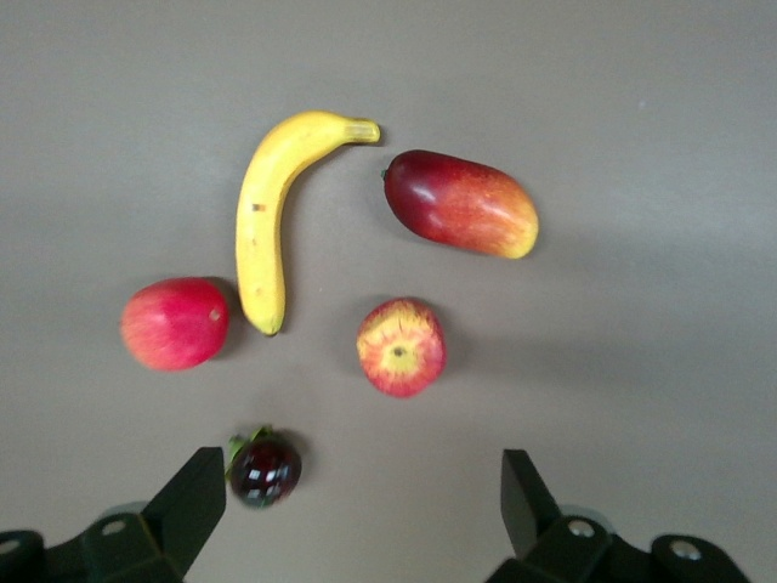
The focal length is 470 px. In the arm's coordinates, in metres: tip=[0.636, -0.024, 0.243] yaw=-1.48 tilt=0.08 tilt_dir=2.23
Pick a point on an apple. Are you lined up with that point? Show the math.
Apple: at (401, 340)
Where the gripper would land: (396, 349)
Error right in the picture: about 0.004 m
Error up in the picture: about 0.007 m
Picture right, in the arm's axes = (cos(yaw), sin(yaw)) = (cos(-1.48), sin(-1.48)) = (0.091, -0.996)
Picture up, in the arm's axes = (-sin(yaw), cos(yaw)) = (0.996, 0.091)
Move = error right * picture right + error up * picture up = 0.004 * (0.091, -0.996) + 0.007 * (0.996, 0.091) = (0.007, -0.003) m
Goal = tip + move = (0.636, -0.024) + (0.007, -0.003) = (0.643, -0.027) m
Length of the move = sqrt(0.007^2 + (-0.003)^2) = 0.008 m
Lined up (within 0.02 m)? 0.008 < 0.02, so yes
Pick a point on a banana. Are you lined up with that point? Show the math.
Banana: at (304, 139)
Where the gripper would land: (396, 349)
Error right in the picture: about -0.068 m
Error up in the picture: about 0.156 m
Picture right, in the arm's axes = (cos(yaw), sin(yaw)) = (cos(-1.48), sin(-1.48)) = (0.091, -0.996)
Picture up, in the arm's axes = (-sin(yaw), cos(yaw)) = (0.996, 0.091)
Move = error right * picture right + error up * picture up = -0.068 * (0.091, -0.996) + 0.156 * (0.996, 0.091) = (0.149, 0.082) m
Goal = tip + move = (0.636, -0.024) + (0.149, 0.082) = (0.785, 0.058) m
Length of the move = sqrt(0.149^2 + 0.082^2) = 0.170 m
Lined up (within 0.02 m)? 0.170 >= 0.02, so no
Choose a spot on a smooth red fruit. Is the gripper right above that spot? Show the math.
Smooth red fruit: at (454, 201)
Where the gripper would land: (396, 349)
Error right in the picture: about 0.043 m
Error up in the picture: about 0.106 m
Picture right, in the arm's axes = (cos(yaw), sin(yaw)) = (cos(-1.48), sin(-1.48)) = (0.091, -0.996)
Picture up, in the arm's axes = (-sin(yaw), cos(yaw)) = (0.996, 0.091)
Move = error right * picture right + error up * picture up = 0.043 * (0.091, -0.996) + 0.106 * (0.996, 0.091) = (0.109, -0.033) m
Goal = tip + move = (0.636, -0.024) + (0.109, -0.033) = (0.745, -0.057) m
Length of the move = sqrt(0.109^2 + (-0.033)^2) = 0.114 m
Lined up (within 0.02 m)? 0.114 >= 0.02, so no
